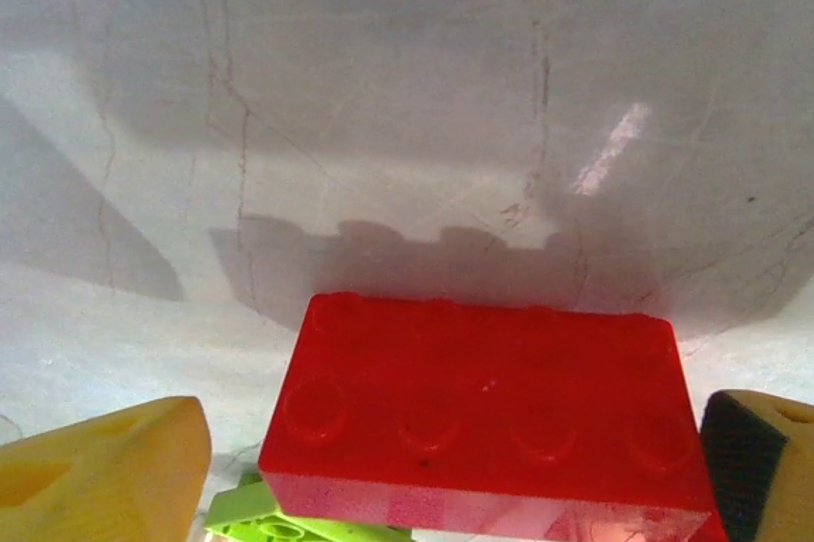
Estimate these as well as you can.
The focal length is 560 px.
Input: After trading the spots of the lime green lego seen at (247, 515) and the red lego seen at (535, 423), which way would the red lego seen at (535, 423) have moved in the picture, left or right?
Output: Left
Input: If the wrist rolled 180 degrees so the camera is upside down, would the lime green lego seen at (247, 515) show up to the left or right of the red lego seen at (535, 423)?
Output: Right
